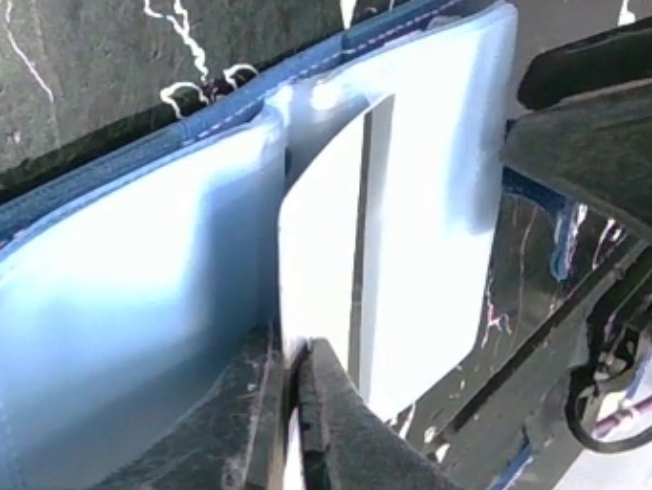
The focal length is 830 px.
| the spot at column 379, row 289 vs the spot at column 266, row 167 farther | spot at column 379, row 289 |
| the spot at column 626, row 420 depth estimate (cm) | 45.2 |
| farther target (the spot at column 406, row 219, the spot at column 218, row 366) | spot at column 406, row 219 |
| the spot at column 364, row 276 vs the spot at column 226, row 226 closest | spot at column 226, row 226 |
